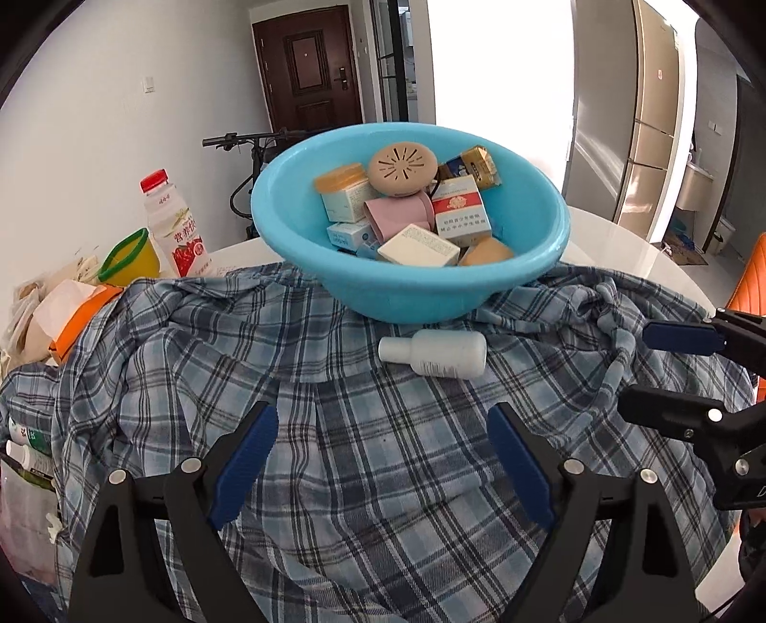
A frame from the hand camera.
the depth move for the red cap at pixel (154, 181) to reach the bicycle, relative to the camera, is farther
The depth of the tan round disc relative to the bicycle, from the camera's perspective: closer.
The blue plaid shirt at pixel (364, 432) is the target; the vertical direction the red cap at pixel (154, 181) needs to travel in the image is down.
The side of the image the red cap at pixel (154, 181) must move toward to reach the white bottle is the right.
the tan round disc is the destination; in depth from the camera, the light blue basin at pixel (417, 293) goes farther
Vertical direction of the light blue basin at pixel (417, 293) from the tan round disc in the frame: down
